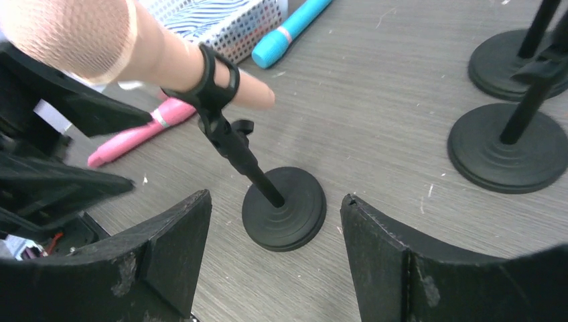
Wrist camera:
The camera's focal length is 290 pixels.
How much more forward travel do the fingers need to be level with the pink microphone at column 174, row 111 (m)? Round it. 0.31
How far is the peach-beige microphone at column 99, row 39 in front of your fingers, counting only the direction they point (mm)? 34
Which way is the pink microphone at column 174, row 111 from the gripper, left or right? left
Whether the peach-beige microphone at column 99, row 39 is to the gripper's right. No
